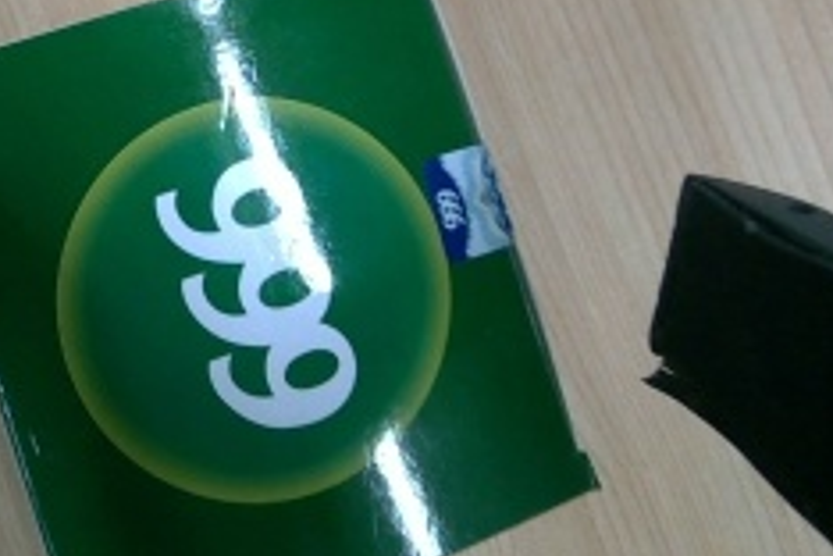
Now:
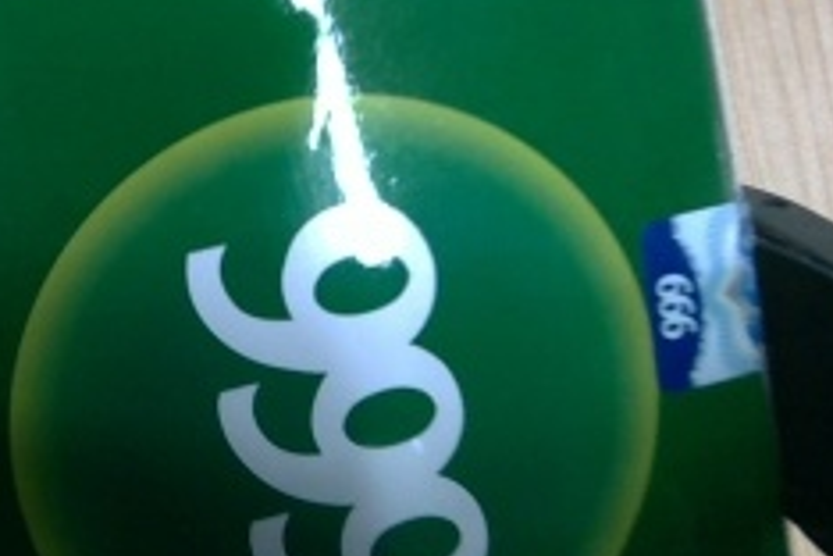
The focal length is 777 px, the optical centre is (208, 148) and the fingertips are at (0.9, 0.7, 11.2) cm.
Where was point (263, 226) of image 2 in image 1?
[198, 176]
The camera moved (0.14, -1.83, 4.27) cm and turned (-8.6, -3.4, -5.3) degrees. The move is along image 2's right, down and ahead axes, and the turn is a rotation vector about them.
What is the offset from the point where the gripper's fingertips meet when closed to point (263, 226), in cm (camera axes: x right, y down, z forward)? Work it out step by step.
In image 1: (198, 176)
Lens distortion: small
Without the rotation = (198, 176) rotated by (8.6, 3.4, 5.3) degrees = (247, 60)
Parallax in y = 60 - 226 = -166 px
Pixels from centre = 60 - 148 = -88 px
Depth = (focal length · move down - pixels from centre · move ahead) / parallax = (777 · (-1.83) - (-88) · 4.27) / (-166) = (-1421.91 - (-375.76)) / (-166) = -1046.15 / (-166) = 6.3 cm
Right of the camera = (x - centre x) · depth / focal length = (263 - 208) · 6.3 / 777 = 0.4 cm
Down from the camera = (y - centre y) · depth / focal length = (226 - 148) · 6.3 / 777 = 0.6 cm
Offset = (right, down, depth) - fingertips = (0.4, 0.6, 6.3) - (0.9, 0.7, 11.2) = (-0.5, -0.1, -4.9) cm
If I closed now, would that point be between the fingertips? maybe
